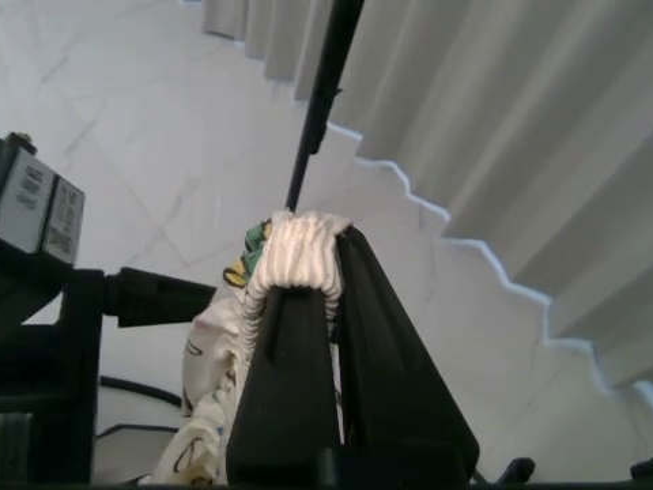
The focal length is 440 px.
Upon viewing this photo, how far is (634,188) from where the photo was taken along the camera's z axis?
3.435 feet

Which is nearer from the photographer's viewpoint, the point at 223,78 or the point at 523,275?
the point at 523,275

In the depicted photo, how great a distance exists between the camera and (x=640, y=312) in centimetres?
113.9

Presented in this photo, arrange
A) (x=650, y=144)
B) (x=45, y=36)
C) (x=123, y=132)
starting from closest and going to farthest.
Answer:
(x=650, y=144) → (x=123, y=132) → (x=45, y=36)

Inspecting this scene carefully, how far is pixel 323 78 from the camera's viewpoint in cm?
72.6

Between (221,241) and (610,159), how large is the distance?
0.97m

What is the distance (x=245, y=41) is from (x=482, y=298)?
1.37 metres

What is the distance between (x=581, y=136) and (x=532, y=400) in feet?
2.18

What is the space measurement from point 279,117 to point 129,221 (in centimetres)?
70.7

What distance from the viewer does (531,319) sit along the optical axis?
4.354ft

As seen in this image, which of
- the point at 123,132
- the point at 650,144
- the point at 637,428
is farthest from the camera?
the point at 123,132

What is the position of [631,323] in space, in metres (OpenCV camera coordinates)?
(0.764, 0.197, 1.169)

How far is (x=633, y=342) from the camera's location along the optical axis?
1.18 meters

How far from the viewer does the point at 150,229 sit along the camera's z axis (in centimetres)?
116.9

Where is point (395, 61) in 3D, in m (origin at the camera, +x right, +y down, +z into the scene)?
(0.203, -0.553, 1.344)

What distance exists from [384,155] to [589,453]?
103.0 centimetres

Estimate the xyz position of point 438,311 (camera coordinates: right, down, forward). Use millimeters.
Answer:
(310, 185, 1264)

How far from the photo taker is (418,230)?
1434 mm

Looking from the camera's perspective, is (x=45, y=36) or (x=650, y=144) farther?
(x=45, y=36)

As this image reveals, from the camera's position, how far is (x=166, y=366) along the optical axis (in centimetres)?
95.9

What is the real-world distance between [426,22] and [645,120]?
0.59 meters

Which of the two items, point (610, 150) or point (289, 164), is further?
point (289, 164)

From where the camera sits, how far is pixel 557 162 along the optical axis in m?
1.16
